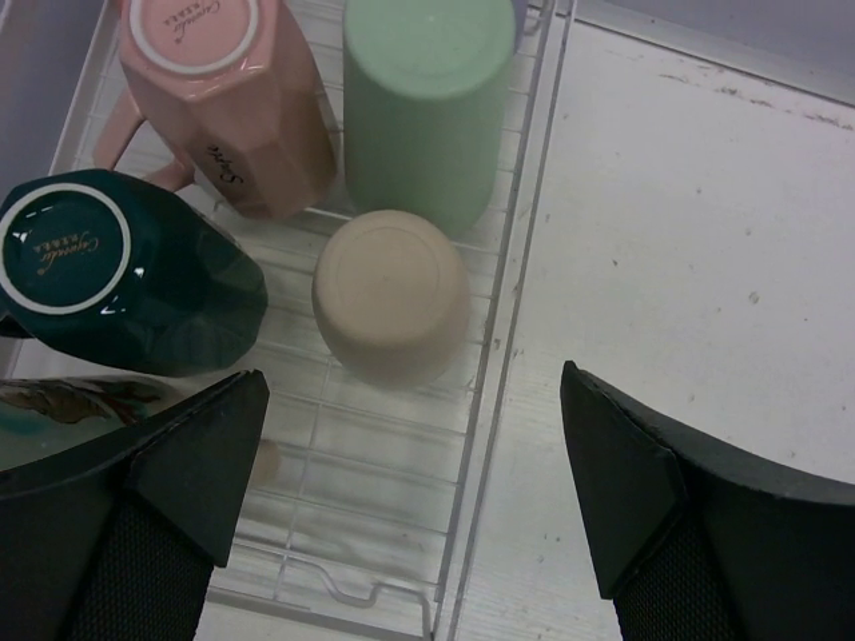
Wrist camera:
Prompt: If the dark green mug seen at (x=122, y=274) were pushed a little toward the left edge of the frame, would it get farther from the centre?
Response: yes

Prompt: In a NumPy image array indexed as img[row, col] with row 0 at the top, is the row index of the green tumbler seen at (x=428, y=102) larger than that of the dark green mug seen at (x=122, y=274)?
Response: no

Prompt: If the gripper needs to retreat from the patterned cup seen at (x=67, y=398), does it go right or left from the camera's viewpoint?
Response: right

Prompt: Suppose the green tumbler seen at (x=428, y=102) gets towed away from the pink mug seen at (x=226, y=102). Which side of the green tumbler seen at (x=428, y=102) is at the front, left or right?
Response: right

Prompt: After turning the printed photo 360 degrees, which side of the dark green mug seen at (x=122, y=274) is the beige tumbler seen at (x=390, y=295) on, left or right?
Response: right

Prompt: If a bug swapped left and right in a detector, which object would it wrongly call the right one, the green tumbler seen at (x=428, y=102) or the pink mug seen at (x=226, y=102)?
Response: the pink mug

